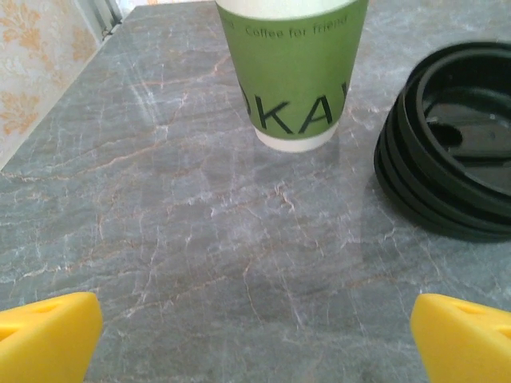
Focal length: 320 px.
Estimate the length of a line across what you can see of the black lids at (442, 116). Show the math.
Real span ~ 8.9 cm
Edge pixels: (442, 48), (442, 234)
Apparent span = 234 - 48 = 186 px
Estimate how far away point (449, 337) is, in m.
0.078
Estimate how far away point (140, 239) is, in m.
0.189
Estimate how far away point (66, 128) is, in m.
0.268
